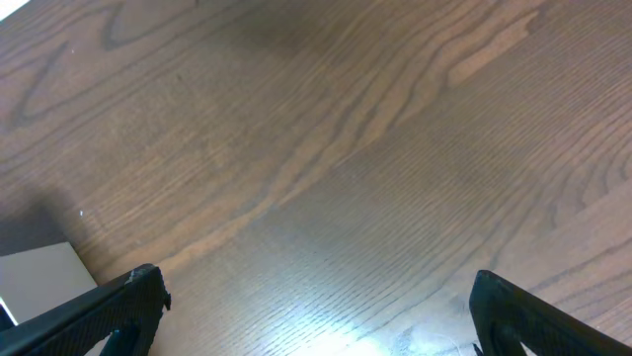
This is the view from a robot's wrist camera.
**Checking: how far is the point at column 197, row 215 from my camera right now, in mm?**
It's about 345 mm away.

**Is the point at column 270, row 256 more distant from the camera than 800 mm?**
No.

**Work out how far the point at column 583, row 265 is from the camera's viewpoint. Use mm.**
About 329 mm from the camera.

